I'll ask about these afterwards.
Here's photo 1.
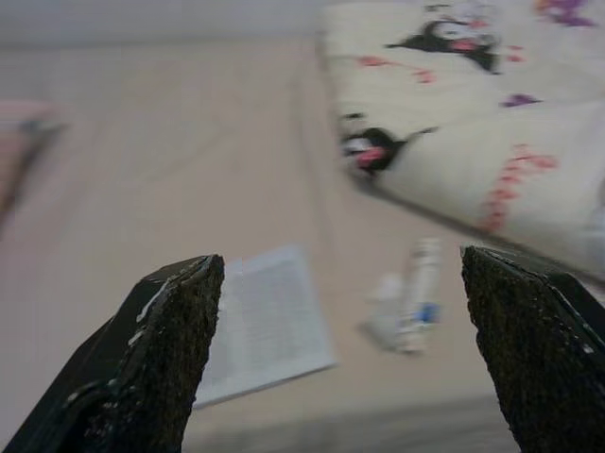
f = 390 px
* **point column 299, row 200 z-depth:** 58 cm
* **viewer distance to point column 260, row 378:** 41 cm
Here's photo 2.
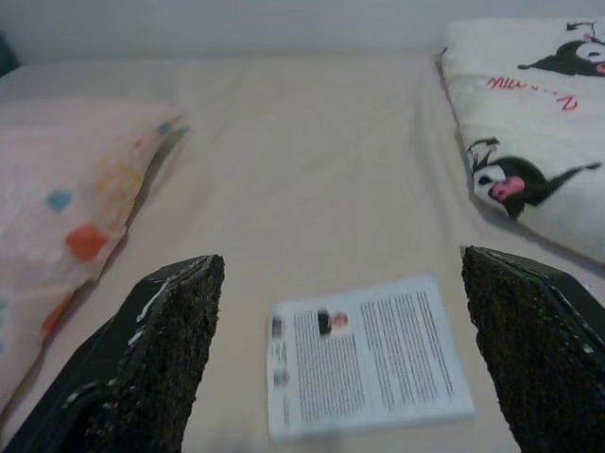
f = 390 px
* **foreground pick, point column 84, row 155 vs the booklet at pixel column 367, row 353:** The booklet at pixel column 367, row 353
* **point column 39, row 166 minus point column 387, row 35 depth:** -42 cm
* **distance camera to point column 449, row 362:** 39 cm
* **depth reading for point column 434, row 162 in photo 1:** 48 cm
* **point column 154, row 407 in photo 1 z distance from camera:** 7 cm
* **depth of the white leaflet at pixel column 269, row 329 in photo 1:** 43 cm
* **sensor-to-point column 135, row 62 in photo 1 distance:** 90 cm
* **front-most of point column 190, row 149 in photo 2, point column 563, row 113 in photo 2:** Point column 563, row 113 in photo 2
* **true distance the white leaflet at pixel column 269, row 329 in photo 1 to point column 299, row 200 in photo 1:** 21 cm
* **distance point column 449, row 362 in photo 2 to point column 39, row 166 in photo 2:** 53 cm
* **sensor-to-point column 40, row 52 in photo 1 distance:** 96 cm
